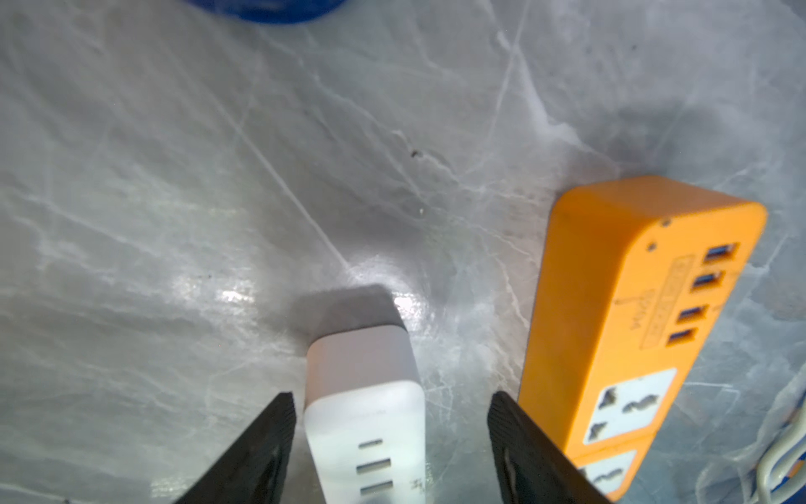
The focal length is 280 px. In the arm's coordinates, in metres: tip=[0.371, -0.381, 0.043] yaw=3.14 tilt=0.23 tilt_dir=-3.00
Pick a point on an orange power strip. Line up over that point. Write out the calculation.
Orange power strip: pixel (632, 306)
Where the gripper would land: (394, 407)
Gap right in the image ≈ 0.075 m
Gap up in the image ≈ 0.032 m
Image right, in the arm's axes = (cos(yaw), sin(yaw)) = (cos(3.14), sin(3.14)) = (-1.000, 0.002)
Image up, in the arm's axes = (-sin(yaw), cos(yaw)) = (-0.002, -1.000)
Move = gap right × image right + gap up × image up = 0.075 × (-1.000, 0.002) + 0.032 × (-0.002, -1.000) = (-0.075, -0.032) m
Target = tip + move = (0.371, -0.381) + (-0.075, -0.032) = (0.296, -0.413) m
Distance to move = √((-0.075)² + (-0.032)²) = 0.082 m
Lined up already (within 0.02 m)? 0.082 ≥ 0.02, so no
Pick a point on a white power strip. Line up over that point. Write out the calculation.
White power strip: pixel (367, 393)
Where the gripper would land: (394, 407)
Gap right in the image ≈ -0.008 m
Gap up in the image ≈ 0.010 m
Image right, in the arm's axes = (cos(yaw), sin(yaw)) = (cos(3.14), sin(3.14)) = (-1.000, 0.002)
Image up, in the arm's axes = (-sin(yaw), cos(yaw)) = (-0.002, -1.000)
Move = gap right × image right + gap up × image up = -0.008 × (-1.000, 0.002) + 0.010 × (-0.002, -1.000) = (0.008, -0.010) m
Target = tip + move = (0.371, -0.381) + (0.008, -0.010) = (0.379, -0.391) m
Distance to move = √(0.008² + (-0.010)²) = 0.013 m
Lined up already (within 0.02 m)? 0.013 < 0.02, so yes
